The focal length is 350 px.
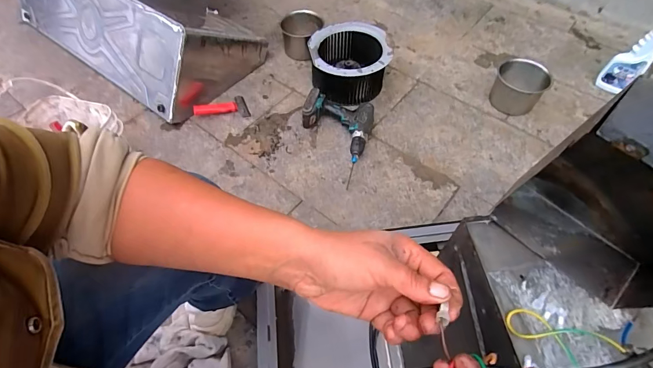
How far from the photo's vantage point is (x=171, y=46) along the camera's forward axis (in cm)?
97.1

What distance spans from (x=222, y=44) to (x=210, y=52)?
2.21 inches

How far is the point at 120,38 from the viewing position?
3.545ft

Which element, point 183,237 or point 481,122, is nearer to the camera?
point 183,237

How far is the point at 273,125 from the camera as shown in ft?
3.536

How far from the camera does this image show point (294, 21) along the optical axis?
1281 millimetres

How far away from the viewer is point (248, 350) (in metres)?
0.731

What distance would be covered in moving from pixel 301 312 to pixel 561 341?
0.520 m

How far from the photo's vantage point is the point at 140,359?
0.708 meters

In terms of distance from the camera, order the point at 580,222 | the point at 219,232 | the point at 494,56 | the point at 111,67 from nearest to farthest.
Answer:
the point at 219,232
the point at 580,222
the point at 111,67
the point at 494,56

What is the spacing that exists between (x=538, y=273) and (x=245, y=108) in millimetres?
948

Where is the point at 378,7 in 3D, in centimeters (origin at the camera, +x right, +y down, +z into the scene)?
(22.0, -74.8, 149.5)

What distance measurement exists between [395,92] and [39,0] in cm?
134.1

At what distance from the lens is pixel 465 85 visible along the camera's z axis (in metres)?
1.213

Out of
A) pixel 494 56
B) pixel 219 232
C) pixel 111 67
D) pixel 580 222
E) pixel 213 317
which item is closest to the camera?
pixel 219 232

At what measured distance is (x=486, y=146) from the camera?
3.467 feet

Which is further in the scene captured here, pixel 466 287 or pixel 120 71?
pixel 120 71

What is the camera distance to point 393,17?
1.464 metres

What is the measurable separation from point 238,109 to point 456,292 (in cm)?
97.2

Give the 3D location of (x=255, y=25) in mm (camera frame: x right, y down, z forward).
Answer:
(-281, -628, 1397)

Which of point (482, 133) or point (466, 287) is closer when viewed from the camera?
point (466, 287)

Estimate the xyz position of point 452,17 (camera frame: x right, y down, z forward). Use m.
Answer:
(0.518, -0.684, 1.448)

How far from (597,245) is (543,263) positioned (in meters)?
0.056
